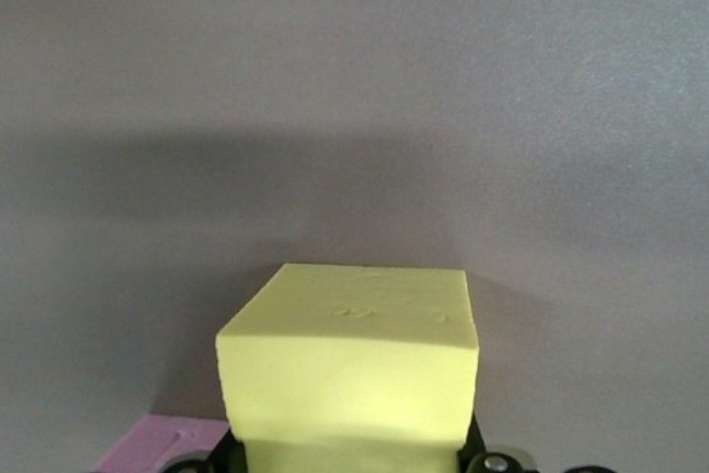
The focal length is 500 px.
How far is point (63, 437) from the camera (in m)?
0.20
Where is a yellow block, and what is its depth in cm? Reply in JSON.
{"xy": [350, 363], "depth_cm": 11.4}
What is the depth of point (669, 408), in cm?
17.3
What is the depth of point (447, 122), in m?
0.16
